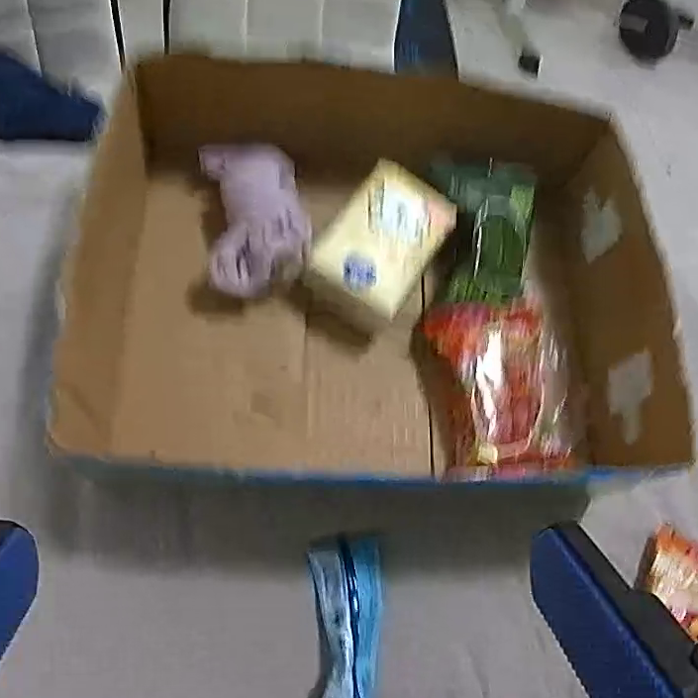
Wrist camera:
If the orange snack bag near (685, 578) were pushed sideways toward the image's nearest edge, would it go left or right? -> Right
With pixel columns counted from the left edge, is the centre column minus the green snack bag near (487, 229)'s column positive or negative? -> Negative
